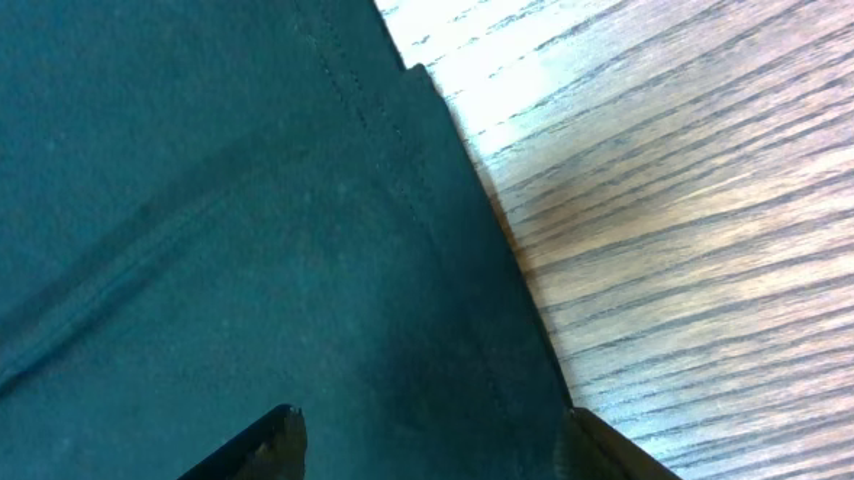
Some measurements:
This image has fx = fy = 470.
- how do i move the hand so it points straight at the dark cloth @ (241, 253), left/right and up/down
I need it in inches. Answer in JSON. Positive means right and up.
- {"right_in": -2.4, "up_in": 0.4}
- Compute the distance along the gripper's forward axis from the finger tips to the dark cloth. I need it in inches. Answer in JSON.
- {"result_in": 2.6}
